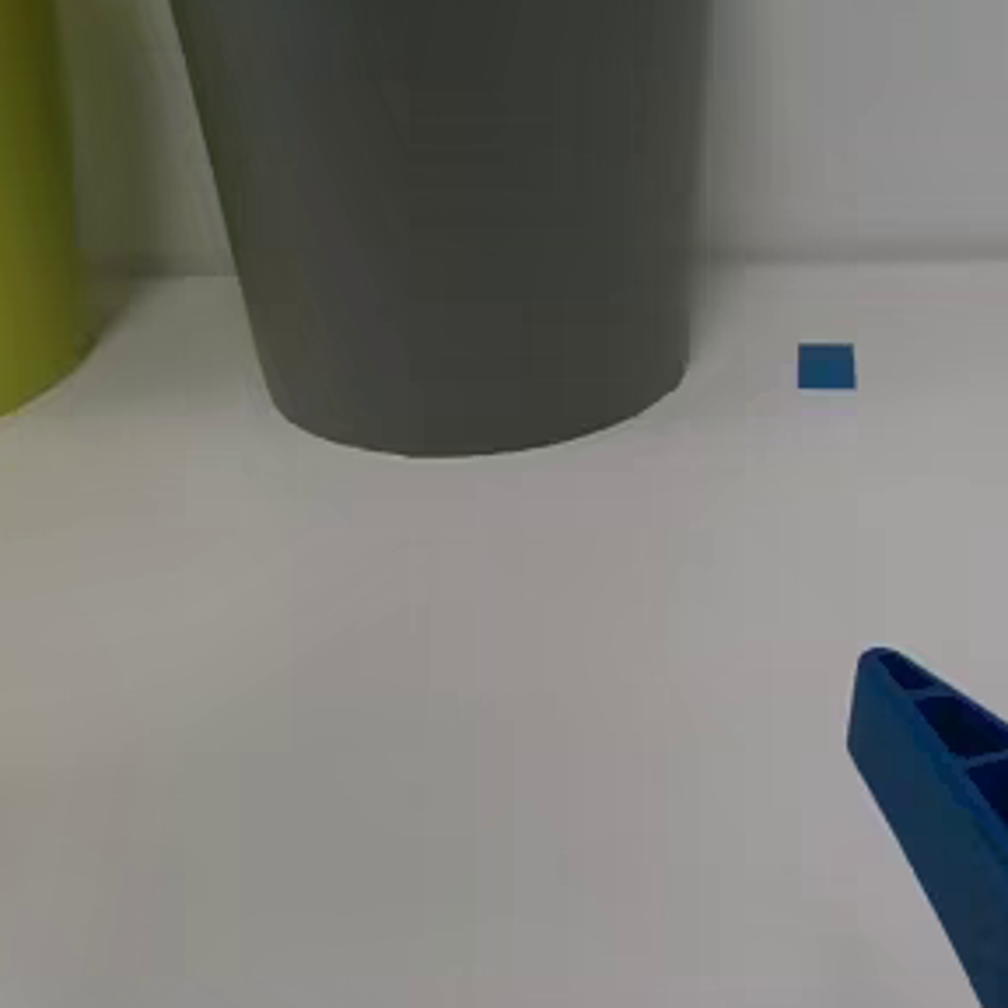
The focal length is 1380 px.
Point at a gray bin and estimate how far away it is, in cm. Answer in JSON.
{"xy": [442, 36], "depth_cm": 39.1}
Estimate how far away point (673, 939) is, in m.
0.260
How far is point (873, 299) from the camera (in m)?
0.536
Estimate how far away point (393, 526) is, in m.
0.415
